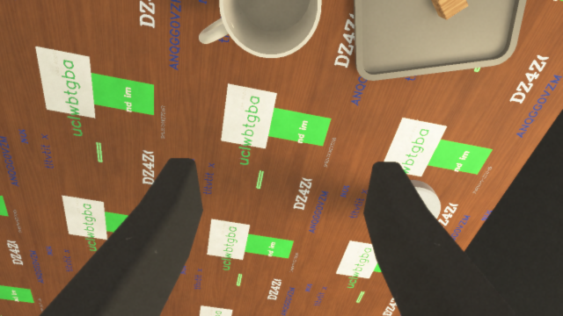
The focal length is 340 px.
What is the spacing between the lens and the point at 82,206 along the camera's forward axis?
0.515m

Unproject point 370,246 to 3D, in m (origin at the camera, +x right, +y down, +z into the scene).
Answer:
(0.143, 0.141, 0.550)

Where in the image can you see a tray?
(432, 39)

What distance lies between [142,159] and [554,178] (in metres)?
0.851

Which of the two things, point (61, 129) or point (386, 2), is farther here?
point (61, 129)

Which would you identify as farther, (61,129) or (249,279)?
(249,279)

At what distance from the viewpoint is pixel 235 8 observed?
332 mm

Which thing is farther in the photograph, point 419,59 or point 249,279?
point 249,279

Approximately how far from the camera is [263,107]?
42.5cm

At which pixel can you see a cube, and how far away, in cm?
(449, 7), 33.8 cm

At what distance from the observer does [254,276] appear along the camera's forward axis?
23.39 inches

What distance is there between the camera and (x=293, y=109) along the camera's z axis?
1.398 ft

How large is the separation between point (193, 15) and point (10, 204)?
0.411 m

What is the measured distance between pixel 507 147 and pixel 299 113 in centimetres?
27.7

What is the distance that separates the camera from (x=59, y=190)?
49.9 centimetres

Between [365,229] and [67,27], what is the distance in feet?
1.543

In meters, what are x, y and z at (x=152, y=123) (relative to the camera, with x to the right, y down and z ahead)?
(-0.164, -0.044, 0.439)

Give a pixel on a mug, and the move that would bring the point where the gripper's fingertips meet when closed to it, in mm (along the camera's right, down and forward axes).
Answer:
(266,25), offset (-17, -153, 259)

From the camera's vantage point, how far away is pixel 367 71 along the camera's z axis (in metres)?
0.396

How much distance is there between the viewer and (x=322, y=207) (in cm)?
50.9
